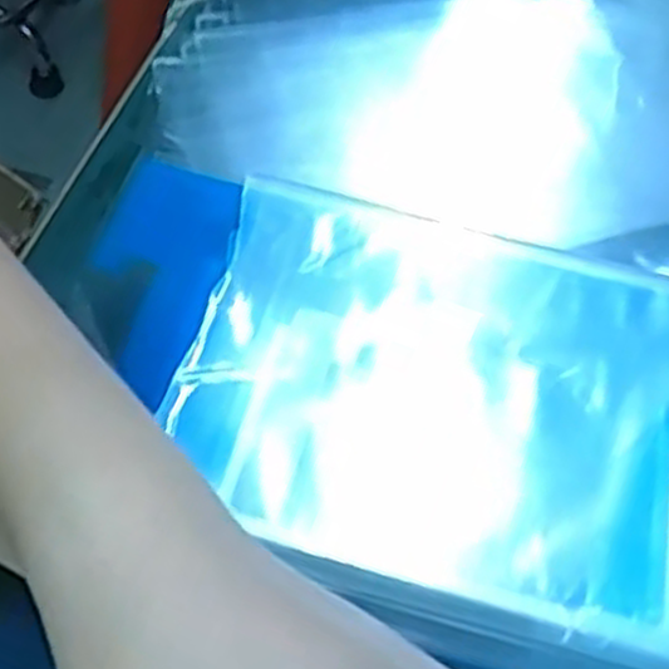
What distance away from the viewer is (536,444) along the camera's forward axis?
28.4 centimetres

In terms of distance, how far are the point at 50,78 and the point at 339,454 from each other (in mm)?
1178

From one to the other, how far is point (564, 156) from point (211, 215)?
152 mm

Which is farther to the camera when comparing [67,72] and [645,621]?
[67,72]

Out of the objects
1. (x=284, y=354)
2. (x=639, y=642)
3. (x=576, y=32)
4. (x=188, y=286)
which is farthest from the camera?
(x=576, y=32)

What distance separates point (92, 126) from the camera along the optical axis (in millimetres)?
1346

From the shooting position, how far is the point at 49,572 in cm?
19.6

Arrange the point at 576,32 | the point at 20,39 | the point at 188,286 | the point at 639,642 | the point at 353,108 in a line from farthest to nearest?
the point at 20,39, the point at 576,32, the point at 353,108, the point at 188,286, the point at 639,642

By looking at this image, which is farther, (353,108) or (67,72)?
(67,72)

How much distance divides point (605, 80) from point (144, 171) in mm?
205

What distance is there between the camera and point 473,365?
0.970 feet

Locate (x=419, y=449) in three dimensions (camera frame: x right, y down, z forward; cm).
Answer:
(2.3, 3.1, 28.0)

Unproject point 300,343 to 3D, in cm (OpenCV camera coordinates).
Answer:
(-1.0, 0.2, 29.7)

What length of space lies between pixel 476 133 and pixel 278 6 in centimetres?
10.6

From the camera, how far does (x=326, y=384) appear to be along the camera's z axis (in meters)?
0.29

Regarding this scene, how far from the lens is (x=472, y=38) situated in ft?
1.42

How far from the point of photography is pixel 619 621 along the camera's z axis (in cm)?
25.9

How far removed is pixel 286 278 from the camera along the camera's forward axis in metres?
0.31

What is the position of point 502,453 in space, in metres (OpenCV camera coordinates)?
(0.047, 0.033, 0.283)

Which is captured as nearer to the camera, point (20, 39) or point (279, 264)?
point (279, 264)

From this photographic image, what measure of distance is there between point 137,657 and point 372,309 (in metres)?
0.15

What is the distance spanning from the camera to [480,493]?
0.27m

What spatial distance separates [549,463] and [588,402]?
0.080ft
